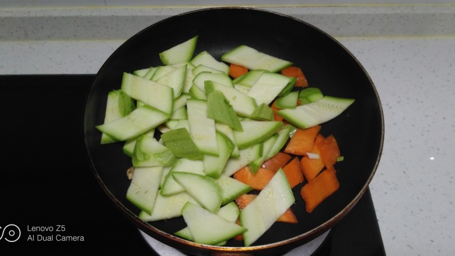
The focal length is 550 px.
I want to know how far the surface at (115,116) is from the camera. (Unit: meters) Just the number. 0.507
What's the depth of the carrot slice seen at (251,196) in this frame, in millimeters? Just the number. 478
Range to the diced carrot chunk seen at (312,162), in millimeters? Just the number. 489
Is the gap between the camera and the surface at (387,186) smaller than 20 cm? No.
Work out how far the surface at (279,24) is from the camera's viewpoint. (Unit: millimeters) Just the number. 551
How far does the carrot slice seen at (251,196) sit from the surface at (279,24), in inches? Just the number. 7.2
